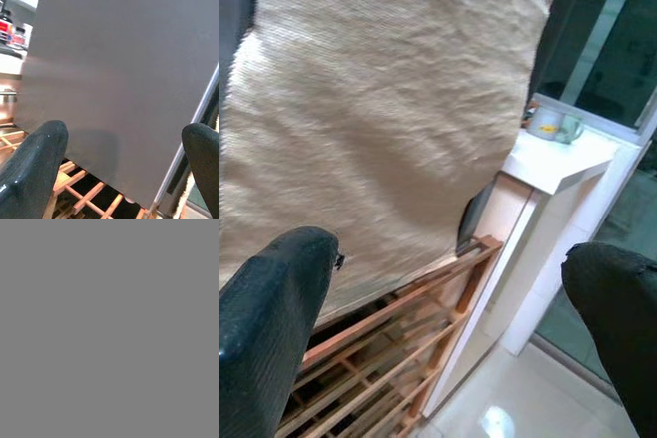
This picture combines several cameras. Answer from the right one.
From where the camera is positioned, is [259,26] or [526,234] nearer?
[259,26]

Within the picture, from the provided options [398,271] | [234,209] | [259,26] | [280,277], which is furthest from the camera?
[398,271]

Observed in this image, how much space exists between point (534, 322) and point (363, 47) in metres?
1.149

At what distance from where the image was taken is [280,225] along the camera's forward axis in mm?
260

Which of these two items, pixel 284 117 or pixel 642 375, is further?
pixel 284 117

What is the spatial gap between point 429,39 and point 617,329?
252 mm

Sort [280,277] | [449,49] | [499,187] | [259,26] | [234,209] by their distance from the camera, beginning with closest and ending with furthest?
[280,277] → [259,26] → [234,209] → [449,49] → [499,187]

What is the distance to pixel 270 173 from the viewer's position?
23.5 cm

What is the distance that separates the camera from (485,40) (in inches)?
12.82

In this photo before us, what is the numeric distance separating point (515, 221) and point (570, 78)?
638 mm

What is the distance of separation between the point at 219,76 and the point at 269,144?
46mm

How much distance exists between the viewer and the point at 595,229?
1.104 m

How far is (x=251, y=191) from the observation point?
234mm

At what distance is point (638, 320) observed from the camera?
2.94 inches

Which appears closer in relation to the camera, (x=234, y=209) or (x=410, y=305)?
(x=234, y=209)

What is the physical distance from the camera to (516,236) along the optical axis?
2.362 feet

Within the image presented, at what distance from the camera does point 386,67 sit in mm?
256

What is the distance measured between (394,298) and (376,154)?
247 millimetres

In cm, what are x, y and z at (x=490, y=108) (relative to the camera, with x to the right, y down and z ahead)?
(5.4, -11.5, 38.4)

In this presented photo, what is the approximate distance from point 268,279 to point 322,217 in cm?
22.9

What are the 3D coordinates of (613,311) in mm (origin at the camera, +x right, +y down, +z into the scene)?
(39, 21, 84)

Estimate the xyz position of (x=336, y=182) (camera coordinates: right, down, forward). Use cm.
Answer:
(-7.8, -2.7, 27.7)

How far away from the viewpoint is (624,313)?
0.079 meters
